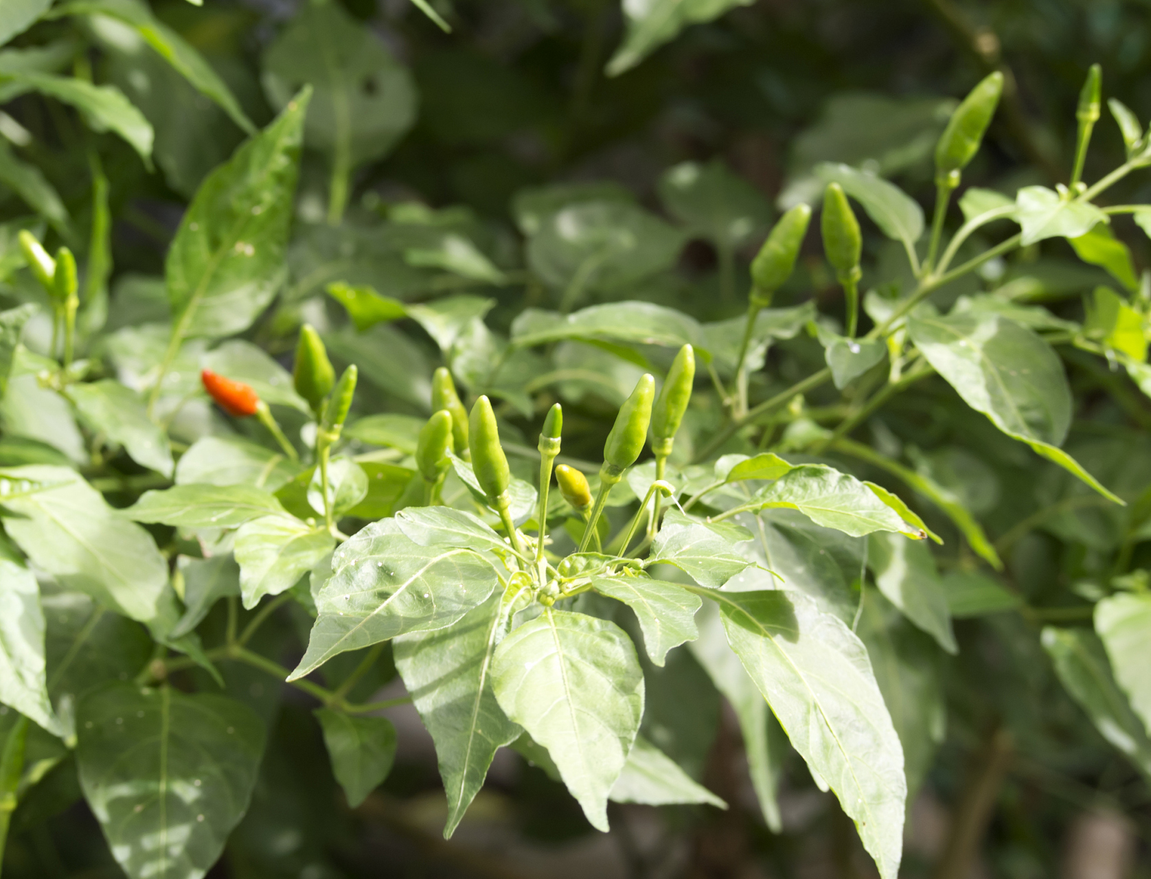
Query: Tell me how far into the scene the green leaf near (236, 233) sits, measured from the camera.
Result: 0.294 metres
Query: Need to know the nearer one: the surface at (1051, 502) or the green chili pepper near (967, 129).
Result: the green chili pepper near (967, 129)
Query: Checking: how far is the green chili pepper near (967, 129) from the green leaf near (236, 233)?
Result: 0.152 metres
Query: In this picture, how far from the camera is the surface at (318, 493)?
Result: 0.241 metres
